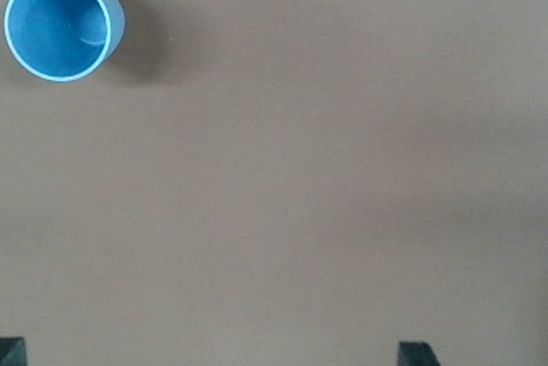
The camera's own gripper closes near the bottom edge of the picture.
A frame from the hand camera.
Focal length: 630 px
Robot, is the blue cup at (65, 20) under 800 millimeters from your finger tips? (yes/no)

yes

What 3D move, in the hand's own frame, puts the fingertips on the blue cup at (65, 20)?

155 millimeters to the left / 108 millimeters up / 403 millimeters forward

